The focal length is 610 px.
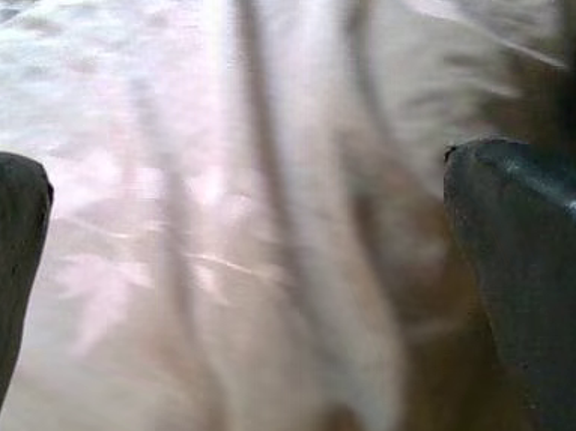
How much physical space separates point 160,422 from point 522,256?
138mm

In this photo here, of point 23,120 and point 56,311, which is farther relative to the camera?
point 23,120

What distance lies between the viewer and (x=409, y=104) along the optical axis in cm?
29.1

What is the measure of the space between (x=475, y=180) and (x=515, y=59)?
0.267m

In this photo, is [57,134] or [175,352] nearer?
[175,352]

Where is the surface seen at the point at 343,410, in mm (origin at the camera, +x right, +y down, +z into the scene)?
(16, 59, 182)

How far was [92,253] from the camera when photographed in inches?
9.25

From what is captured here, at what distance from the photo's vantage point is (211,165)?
10.28 inches

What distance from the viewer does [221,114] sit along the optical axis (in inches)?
11.30

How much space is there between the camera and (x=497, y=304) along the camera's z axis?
0.296 ft

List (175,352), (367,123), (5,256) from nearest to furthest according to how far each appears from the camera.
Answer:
(5,256), (175,352), (367,123)

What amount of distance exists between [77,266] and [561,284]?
19.5cm

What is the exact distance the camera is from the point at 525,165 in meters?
0.083

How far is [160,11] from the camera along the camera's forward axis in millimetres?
373

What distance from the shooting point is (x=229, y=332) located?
20.1cm

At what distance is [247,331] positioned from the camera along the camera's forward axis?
0.653ft

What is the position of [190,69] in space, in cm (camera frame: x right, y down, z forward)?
(-5.3, -7.7, 32.1)

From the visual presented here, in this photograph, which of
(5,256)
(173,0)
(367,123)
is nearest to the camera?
(5,256)

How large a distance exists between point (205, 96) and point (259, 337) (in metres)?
0.146

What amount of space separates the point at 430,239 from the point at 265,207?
6.9cm

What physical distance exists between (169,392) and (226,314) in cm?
3.2

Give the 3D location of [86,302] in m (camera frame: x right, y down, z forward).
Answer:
(-0.075, 0.032, 0.218)

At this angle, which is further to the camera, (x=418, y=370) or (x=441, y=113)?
(x=441, y=113)
